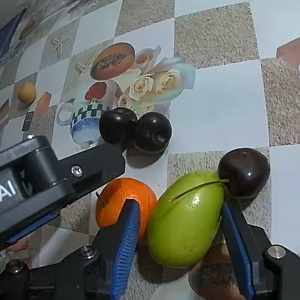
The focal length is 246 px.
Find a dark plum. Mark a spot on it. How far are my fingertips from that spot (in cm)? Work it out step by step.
Where the fingertips would meet: pixel (180, 210), depth ~ 12.9 cm
Dark plum: pixel (243, 171), depth ~ 12.2 cm
Forward = object depth - fingertip depth = 12.2 - 12.9 = -0.7 cm
Right of the fingertips ~ 3.2 cm
Down from the fingertips ~ -2.2 cm
Distance = sqrt(forward**2 + right**2 + down**2) = sqrt((-0.7)**2 + 3.2**2 + (-2.2)**2) = 3.9 cm
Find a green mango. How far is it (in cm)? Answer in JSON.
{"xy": [186, 220], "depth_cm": 11.4}
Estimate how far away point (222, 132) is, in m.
0.154
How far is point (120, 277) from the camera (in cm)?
6.9
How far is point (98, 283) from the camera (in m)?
0.062
